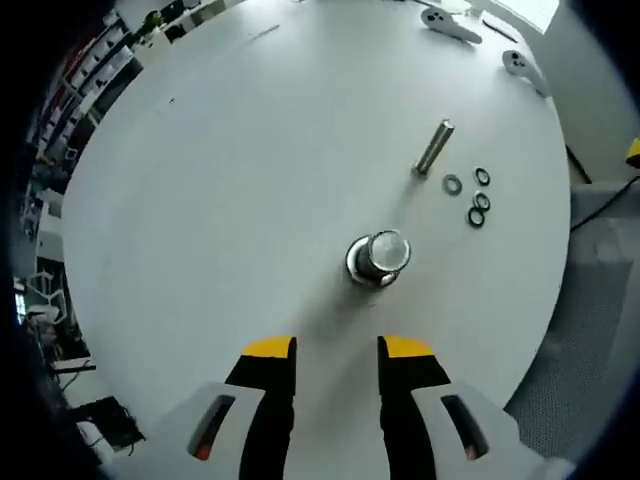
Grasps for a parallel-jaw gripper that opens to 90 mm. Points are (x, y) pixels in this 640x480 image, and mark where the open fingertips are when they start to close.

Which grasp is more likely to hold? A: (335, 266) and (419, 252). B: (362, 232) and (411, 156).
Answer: A

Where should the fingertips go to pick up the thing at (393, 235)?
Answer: [[359, 226], [397, 290]]

